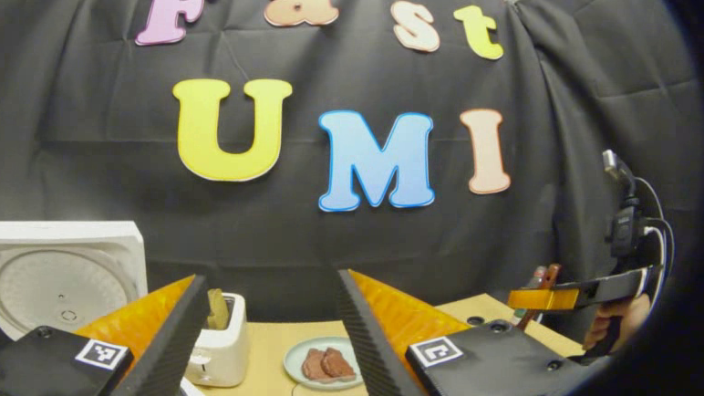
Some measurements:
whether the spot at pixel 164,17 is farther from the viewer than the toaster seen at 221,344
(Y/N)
Y
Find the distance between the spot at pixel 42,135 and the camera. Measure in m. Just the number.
0.534
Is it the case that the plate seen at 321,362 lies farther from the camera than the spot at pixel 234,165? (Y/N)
N
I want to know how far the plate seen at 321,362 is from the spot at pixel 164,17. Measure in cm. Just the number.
130.8
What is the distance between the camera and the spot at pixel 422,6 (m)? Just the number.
0.897
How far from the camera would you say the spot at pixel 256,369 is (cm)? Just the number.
57.5
